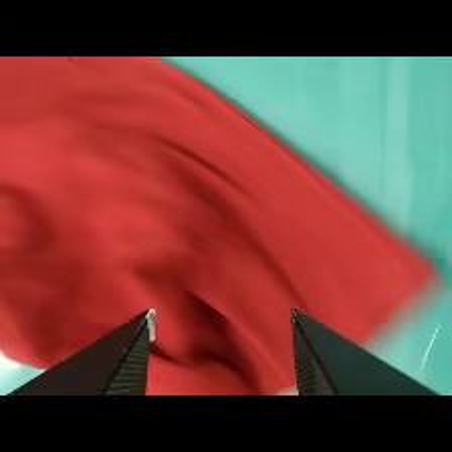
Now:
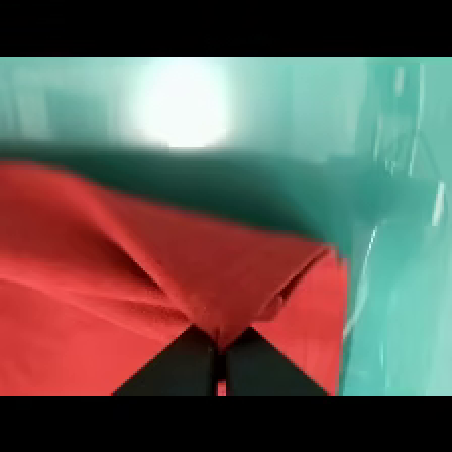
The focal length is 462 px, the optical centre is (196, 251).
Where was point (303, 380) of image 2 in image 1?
on the gripper
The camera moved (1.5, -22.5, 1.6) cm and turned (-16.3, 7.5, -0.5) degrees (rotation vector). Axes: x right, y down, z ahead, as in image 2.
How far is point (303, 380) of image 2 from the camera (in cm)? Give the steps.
Same point in image 1: it moves with the camera, so can't triangulate
Depth ~ 13.3 cm
